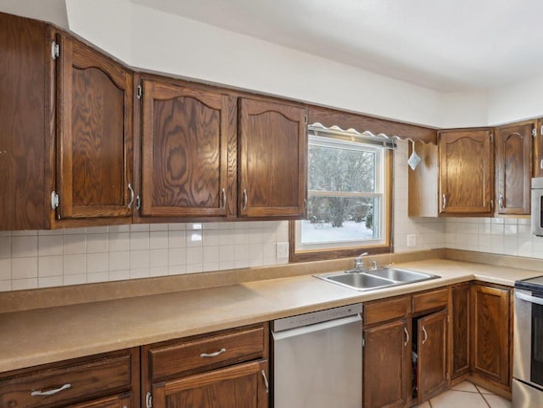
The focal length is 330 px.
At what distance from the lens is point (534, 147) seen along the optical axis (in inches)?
96.7

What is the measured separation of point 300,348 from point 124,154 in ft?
4.32

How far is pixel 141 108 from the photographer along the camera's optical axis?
66.1 inches

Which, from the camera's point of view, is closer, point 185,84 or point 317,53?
point 185,84

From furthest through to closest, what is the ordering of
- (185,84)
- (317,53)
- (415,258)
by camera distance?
1. (415,258)
2. (317,53)
3. (185,84)

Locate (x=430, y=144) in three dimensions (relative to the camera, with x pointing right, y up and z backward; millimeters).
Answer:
(1420, 526, -2948)

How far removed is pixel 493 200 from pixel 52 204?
9.85 ft

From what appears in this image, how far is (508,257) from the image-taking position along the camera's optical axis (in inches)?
111

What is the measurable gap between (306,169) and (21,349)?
1.65 metres

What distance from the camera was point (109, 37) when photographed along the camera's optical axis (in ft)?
4.98

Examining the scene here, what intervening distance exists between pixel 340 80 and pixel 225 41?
833 millimetres

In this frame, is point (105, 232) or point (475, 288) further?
point (475, 288)

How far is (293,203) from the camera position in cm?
211

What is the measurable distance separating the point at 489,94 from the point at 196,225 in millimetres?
2580

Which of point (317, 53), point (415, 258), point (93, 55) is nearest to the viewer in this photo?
point (93, 55)

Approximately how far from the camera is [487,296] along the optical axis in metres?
2.45

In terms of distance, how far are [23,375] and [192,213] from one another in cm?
93

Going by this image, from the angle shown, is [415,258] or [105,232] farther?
[415,258]

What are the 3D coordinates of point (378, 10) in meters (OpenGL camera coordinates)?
(0.53, 0.96, -1.64)

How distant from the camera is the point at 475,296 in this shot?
2518mm

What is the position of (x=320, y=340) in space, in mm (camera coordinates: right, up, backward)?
(265, -741, -1810)

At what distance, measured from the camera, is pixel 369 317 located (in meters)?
2.01

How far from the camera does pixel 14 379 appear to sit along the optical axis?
1178mm
